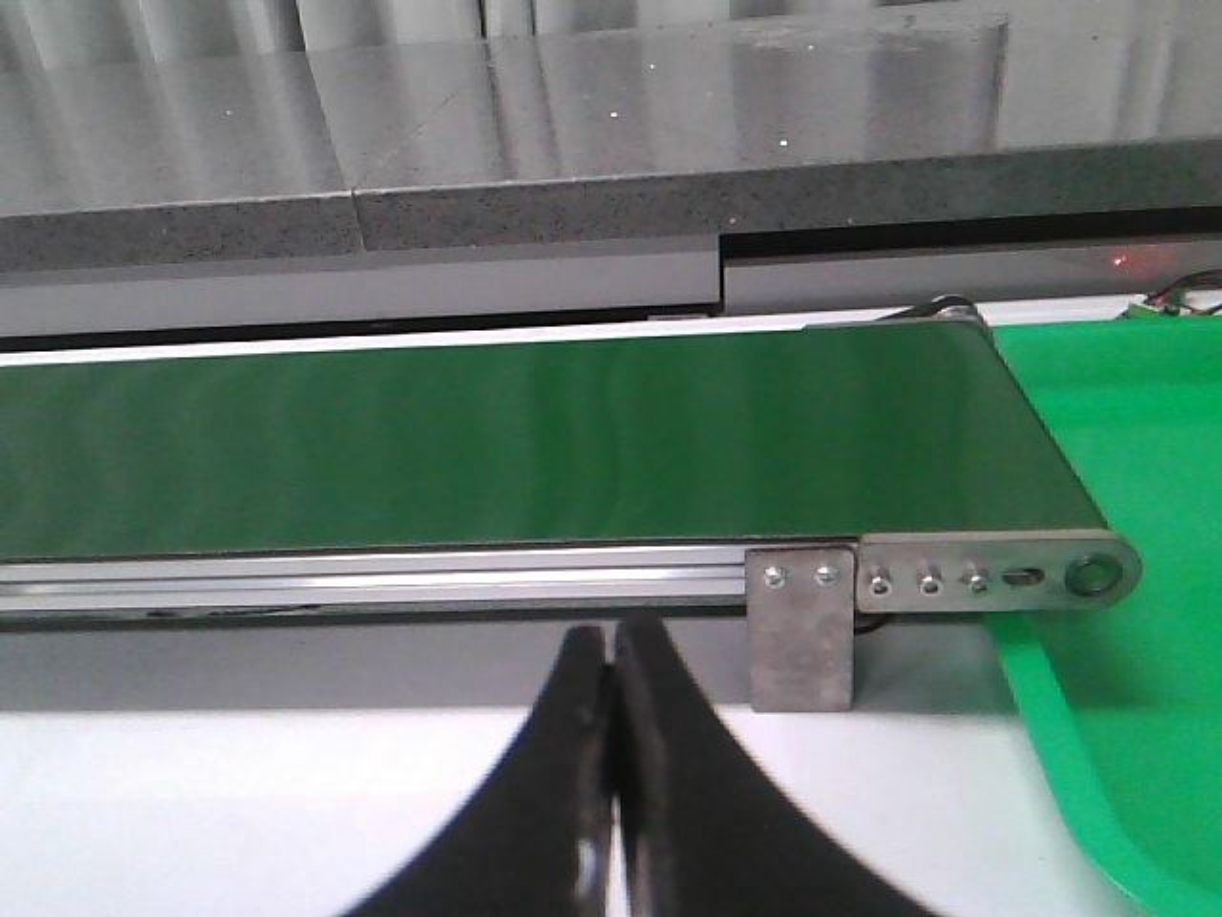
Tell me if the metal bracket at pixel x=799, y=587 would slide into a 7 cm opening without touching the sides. yes
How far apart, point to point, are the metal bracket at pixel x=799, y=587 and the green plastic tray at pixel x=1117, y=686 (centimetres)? about 11.2 cm
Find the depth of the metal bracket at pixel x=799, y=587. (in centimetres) about 28.9 cm
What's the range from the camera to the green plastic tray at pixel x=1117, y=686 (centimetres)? about 30.5 cm
